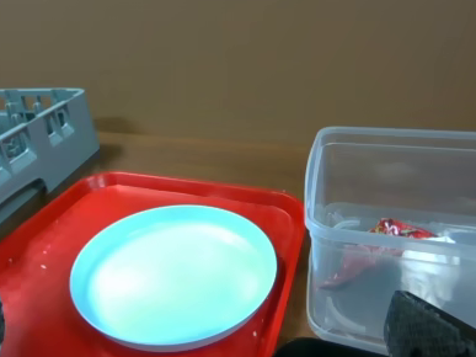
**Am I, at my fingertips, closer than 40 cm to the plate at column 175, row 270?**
Yes.

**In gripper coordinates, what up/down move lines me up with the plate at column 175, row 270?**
Down: 17.7 cm.

